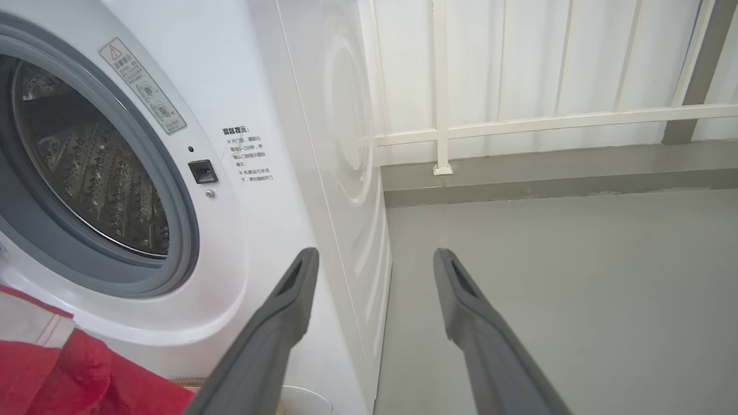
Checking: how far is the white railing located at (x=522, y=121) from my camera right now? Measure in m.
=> ~1.110 meters
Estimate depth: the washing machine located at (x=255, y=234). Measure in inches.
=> ~11.0 inches
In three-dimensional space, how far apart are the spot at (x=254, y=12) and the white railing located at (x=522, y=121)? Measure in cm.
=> ~112.4 centimeters
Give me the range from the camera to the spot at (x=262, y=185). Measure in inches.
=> ~9.9 inches
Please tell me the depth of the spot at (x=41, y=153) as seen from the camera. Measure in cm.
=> ~46.9 centimeters
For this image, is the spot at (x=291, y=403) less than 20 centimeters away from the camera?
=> no
